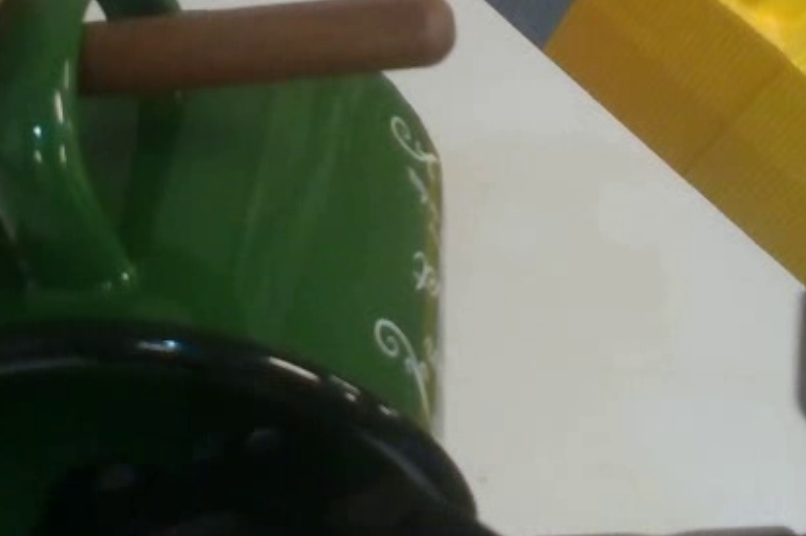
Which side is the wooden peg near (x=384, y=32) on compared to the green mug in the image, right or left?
Right
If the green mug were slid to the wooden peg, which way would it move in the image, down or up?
Up
